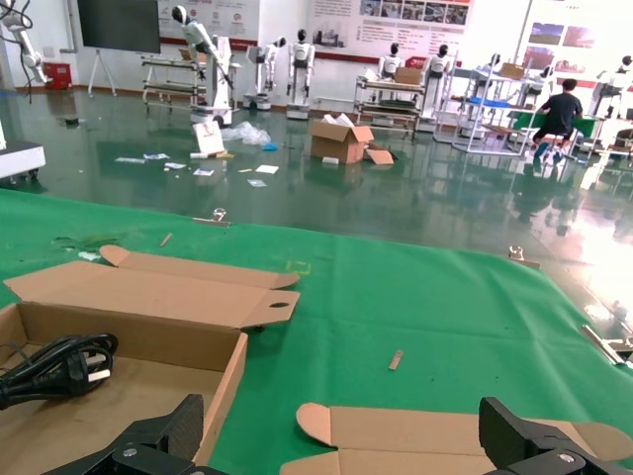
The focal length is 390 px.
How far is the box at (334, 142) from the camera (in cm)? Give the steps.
Real span ~ 56.6 cm
Edges: (311, 140), (364, 146)
Span in pixels = sqrt((364 - 311)**2 + (146 - 140)**2) = 53 px
Depth = focal length * real span / span in pixels = 390 * 56.6 / 53 = 416.5 cm
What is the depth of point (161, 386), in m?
0.377
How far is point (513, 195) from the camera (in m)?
3.753
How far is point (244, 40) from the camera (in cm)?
568.9
